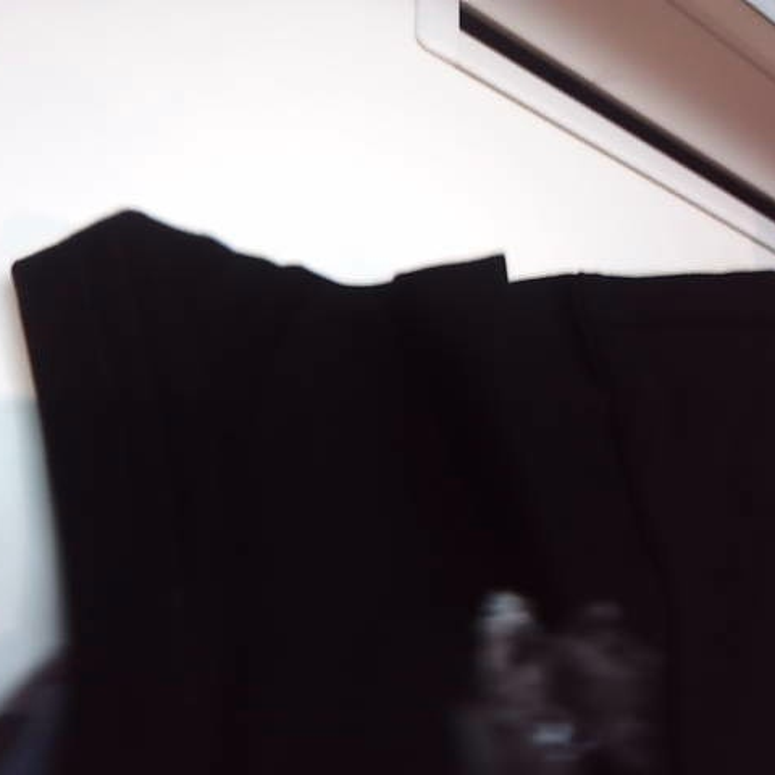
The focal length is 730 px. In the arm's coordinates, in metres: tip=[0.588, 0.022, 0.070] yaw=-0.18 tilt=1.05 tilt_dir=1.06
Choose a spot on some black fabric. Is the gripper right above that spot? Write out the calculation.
Black fabric: pixel (304, 464)
Where the gripper would land: (190, 692)
Error right in the image ≈ 0.023 m
Error up in the image ≈ 0.044 m
Image right, in the arm's axes = (cos(yaw), sin(yaw)) = (cos(-0.18), sin(-0.18)) = (0.984, -0.179)
Image up, in the arm's axes = (-sin(yaw), cos(yaw)) = (0.179, 0.984)
Move = error right × image right + error up × image up = 0.023 × (0.984, -0.179) + 0.044 × (0.179, 0.984) = (0.031, 0.039) m
Goal = tip + move = (0.588, 0.022) + (0.031, 0.039) = (0.619, 0.061) m
Length of the move = √(0.031² + 0.039²) = 0.050 m
Lined up (within 0.02 m)? 0.050 ≥ 0.02, so no
